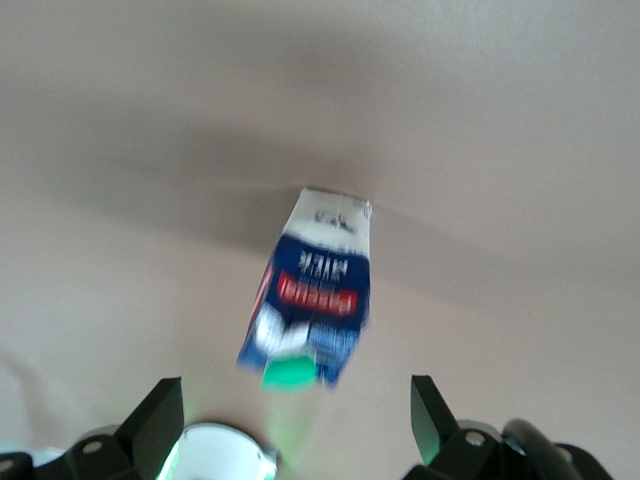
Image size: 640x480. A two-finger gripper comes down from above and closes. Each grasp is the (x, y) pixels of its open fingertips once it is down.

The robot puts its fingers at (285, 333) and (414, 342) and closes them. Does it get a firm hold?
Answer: No

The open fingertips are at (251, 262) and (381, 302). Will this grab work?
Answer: No

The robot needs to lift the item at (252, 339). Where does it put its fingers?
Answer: [[243, 311], [363, 343]]

